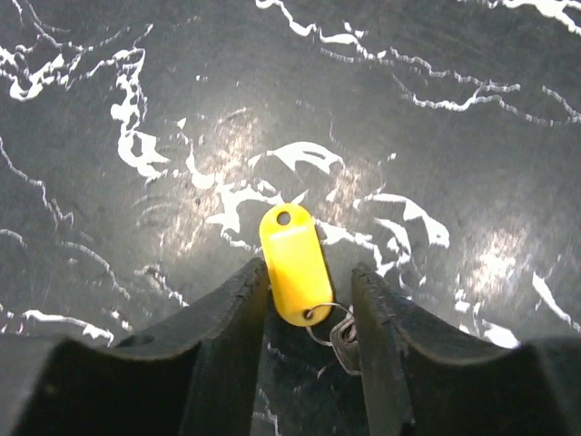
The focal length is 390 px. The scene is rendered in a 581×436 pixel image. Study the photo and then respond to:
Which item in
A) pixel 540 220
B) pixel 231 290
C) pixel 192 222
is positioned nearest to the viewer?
pixel 231 290

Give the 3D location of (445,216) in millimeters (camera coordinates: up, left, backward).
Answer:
(0, -60, -149)

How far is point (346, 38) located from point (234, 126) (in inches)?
2.43

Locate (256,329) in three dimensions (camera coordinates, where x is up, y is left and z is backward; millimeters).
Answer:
(-34, 10, -119)

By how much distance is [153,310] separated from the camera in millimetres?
165

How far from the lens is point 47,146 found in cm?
19.0

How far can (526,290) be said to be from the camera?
0.454 feet

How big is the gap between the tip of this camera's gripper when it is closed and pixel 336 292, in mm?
15

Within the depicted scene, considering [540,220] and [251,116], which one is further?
[251,116]

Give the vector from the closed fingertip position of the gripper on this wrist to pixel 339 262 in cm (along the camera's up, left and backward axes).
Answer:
(0.1, -1.3, -0.5)

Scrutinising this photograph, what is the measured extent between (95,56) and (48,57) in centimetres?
2.6

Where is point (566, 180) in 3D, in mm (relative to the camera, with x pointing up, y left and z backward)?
(14, -105, -142)

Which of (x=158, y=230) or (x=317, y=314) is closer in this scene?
(x=317, y=314)

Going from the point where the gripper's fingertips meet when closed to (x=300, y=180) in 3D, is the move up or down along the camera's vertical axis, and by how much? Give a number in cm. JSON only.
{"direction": "up", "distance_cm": 3.5}

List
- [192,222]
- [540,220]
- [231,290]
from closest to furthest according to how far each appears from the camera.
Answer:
[231,290], [540,220], [192,222]

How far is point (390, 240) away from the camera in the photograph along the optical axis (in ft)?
0.50

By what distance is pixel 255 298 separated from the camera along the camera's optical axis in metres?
0.12

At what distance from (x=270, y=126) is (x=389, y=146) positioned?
51mm

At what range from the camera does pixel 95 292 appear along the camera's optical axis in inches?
6.77

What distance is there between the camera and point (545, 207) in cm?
14.2

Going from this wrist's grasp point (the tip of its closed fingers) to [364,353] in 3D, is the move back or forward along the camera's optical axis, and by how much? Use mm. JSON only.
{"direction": "back", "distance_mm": 42}

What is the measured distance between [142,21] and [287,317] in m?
0.15

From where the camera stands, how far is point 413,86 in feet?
0.53

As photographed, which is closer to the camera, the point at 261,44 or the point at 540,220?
the point at 540,220

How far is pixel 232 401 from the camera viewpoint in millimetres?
87

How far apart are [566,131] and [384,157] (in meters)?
0.07

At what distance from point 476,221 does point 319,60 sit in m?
0.09
